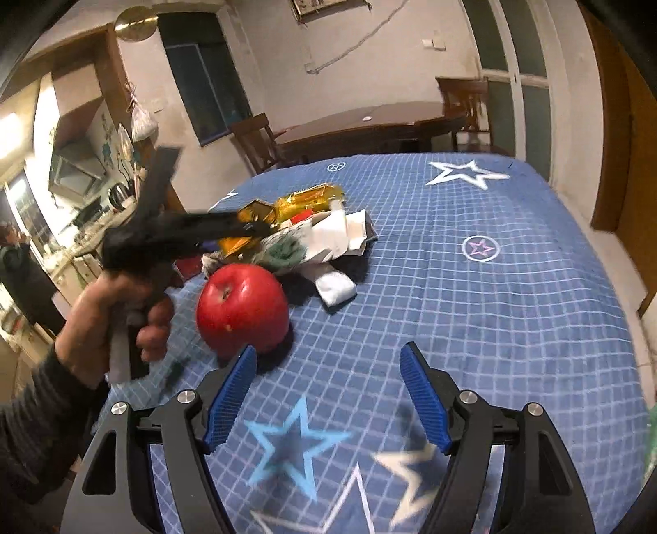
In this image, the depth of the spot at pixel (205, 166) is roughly 149.3 cm.
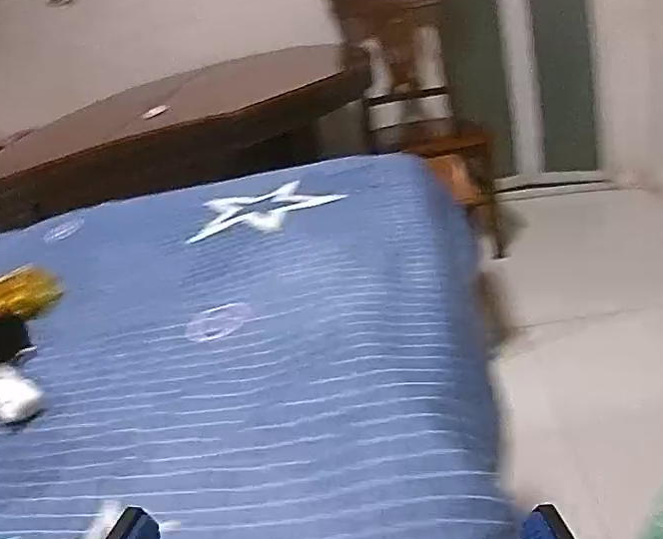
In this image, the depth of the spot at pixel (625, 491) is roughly 108.3 cm.
